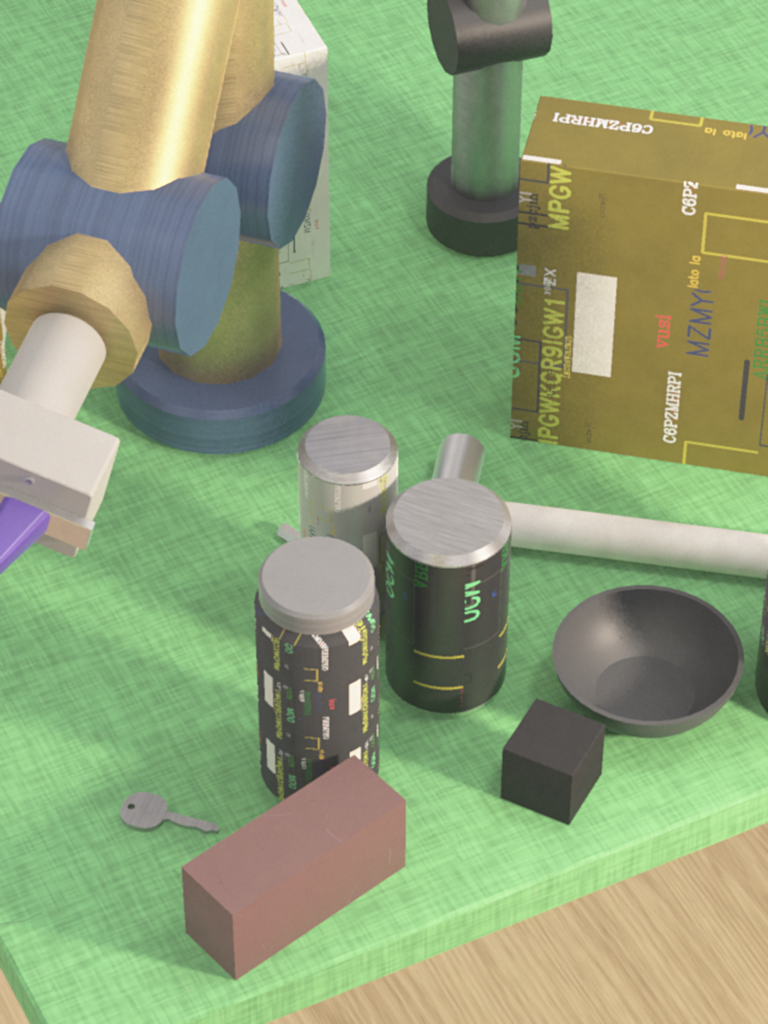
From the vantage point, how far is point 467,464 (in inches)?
75.61

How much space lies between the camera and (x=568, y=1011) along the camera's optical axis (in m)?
2.777

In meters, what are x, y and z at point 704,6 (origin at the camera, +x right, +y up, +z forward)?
(0.217, 0.343, 2.275)

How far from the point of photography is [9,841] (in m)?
1.754

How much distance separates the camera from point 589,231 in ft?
6.068

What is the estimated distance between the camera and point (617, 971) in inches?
110.47

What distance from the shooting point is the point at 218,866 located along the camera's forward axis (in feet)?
5.492

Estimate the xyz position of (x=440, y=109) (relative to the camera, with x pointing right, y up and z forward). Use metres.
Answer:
(0.037, 0.263, 2.195)

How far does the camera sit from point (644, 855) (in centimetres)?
176.6

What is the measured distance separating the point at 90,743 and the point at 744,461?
0.422m

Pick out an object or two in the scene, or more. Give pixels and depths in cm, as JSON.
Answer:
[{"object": "block", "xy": [552, 761], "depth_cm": 174.0}, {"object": "jar", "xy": [316, 661], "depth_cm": 168.0}]

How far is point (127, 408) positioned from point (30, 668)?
0.201 meters

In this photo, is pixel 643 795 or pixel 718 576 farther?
pixel 718 576

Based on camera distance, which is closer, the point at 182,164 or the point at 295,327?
the point at 182,164

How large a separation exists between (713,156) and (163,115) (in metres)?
0.308

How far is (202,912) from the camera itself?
66.16 inches

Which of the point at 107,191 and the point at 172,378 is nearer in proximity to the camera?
the point at 107,191

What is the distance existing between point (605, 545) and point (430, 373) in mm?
190
